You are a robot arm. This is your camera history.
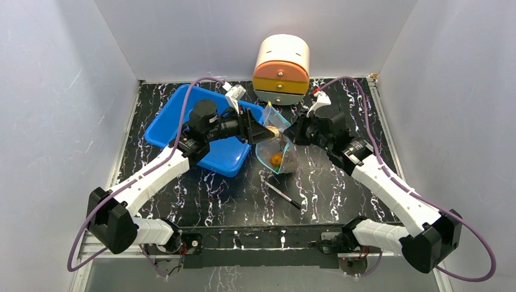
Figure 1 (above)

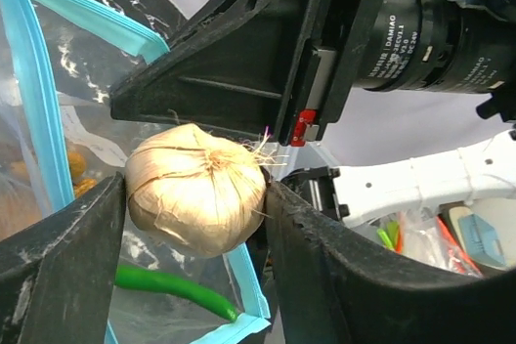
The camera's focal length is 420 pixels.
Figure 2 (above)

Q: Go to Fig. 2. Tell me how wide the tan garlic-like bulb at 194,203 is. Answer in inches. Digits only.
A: 2.0
